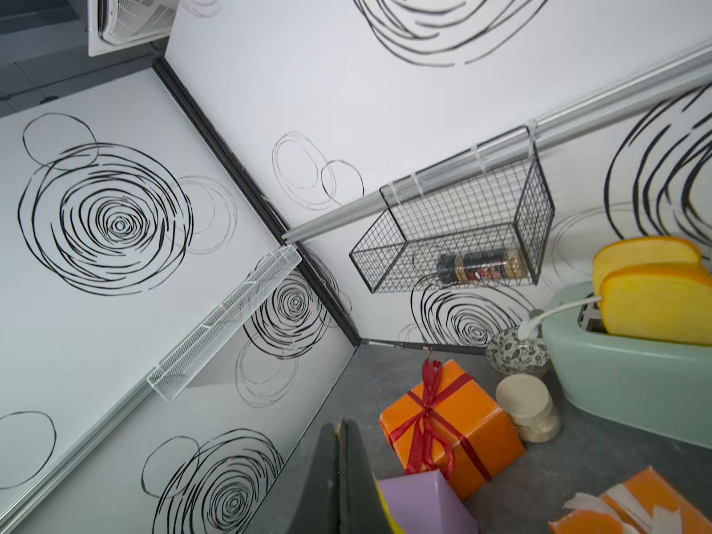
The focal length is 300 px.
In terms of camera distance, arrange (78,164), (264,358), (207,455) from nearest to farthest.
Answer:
(78,164)
(207,455)
(264,358)

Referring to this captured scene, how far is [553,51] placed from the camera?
375mm

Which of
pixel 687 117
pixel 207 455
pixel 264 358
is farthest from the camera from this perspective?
pixel 264 358

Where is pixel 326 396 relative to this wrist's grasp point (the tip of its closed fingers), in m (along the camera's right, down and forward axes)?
(-0.092, 0.343, 0.872)

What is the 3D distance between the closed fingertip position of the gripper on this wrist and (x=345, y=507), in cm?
3.3

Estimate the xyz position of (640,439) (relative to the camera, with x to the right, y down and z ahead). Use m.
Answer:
(0.407, 0.232, 0.456)

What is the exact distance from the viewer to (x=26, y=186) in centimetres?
54.7

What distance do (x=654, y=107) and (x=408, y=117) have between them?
302mm

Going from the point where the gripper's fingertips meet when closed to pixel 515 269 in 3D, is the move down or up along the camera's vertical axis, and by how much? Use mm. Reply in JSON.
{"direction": "up", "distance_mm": 48}

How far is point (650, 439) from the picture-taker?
451 millimetres

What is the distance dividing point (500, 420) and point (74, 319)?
81.3 centimetres

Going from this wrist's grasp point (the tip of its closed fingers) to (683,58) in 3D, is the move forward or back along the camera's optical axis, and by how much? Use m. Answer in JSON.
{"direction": "forward", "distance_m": 0.219}

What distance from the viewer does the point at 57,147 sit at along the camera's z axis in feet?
1.923

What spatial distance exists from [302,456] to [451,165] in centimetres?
72.9

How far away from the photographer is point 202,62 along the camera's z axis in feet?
2.195

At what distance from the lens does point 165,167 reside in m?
0.723

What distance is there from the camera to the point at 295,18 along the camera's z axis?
50.0 centimetres

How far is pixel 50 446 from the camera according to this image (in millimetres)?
530

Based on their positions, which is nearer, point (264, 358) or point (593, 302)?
point (593, 302)

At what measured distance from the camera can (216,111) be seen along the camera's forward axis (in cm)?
75.1

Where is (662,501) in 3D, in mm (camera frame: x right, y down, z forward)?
(326, 233, 341)

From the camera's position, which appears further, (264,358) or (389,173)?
(264,358)

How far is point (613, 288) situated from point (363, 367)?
647 mm

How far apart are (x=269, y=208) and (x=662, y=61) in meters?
0.795

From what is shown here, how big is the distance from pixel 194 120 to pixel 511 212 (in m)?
0.786

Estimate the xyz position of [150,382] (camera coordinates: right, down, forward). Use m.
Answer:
(-0.428, 0.225, 0.593)
